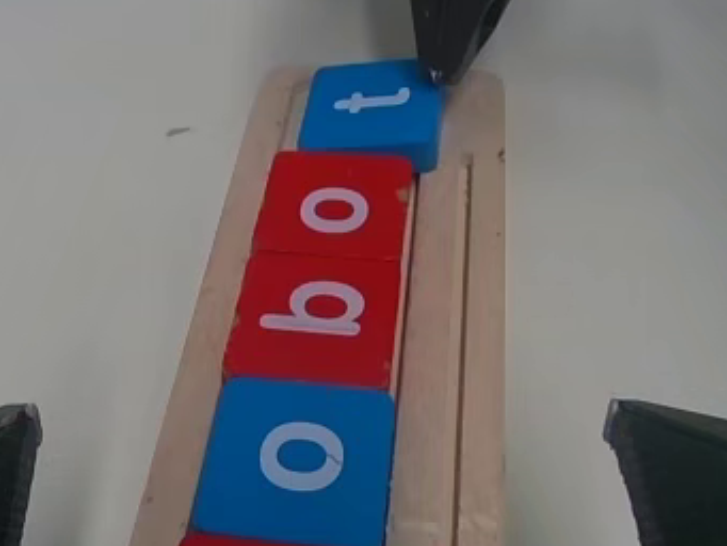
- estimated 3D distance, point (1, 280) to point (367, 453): 3 inches
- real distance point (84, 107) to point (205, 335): 3 inches
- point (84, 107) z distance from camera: 8 inches
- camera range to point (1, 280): 6 inches
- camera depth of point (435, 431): 5 inches
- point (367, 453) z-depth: 5 inches
